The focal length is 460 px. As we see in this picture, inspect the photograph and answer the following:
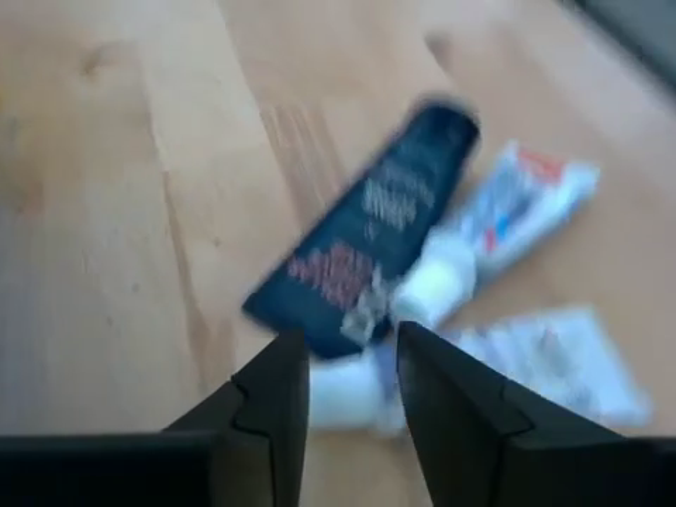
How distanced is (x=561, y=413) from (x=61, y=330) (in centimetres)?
14.5

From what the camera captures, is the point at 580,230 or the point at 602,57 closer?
the point at 580,230

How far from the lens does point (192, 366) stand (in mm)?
140

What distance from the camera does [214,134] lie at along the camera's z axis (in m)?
0.195

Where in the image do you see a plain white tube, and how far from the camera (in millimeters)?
(544, 365), 139 millimeters

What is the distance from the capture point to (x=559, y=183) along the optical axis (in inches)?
6.70

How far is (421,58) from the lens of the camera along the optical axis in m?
0.230

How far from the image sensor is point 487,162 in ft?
0.636

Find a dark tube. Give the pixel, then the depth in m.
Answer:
(368, 233), 0.152 m

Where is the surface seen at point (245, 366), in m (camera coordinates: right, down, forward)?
(-0.016, 0.020, 0.079)

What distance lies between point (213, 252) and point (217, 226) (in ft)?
0.039

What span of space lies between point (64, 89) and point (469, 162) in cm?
18.9

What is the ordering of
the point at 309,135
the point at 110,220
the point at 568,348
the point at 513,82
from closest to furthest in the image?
the point at 568,348 < the point at 110,220 < the point at 309,135 < the point at 513,82

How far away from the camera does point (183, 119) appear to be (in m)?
0.200

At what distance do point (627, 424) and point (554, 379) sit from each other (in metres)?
0.027

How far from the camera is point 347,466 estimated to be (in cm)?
12.8

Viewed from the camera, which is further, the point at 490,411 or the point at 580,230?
the point at 580,230

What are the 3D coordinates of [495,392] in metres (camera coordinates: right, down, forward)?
(0.024, 0.021, 0.071)

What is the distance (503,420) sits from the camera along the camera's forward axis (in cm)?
6.3
